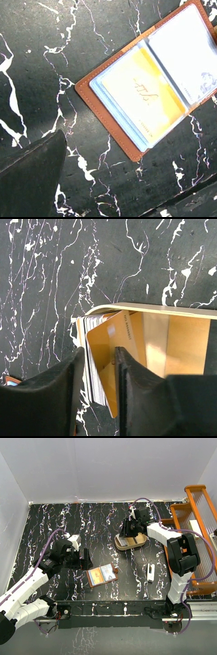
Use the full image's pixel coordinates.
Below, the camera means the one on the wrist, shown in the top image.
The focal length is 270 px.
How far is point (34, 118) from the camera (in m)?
0.243
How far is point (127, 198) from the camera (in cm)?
29.7
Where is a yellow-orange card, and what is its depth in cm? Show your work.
Location: (142, 98)
Edges: (124, 111), (164, 78)
Size in pixels = sqrt((164 - 124)^2 + (111 - 78)^2) = 52 px
Real size: about 5.3 cm
Distance = focal length * real size / size in pixels = 270 * 5.3 / 52 = 27.5 cm
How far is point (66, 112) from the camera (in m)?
0.254
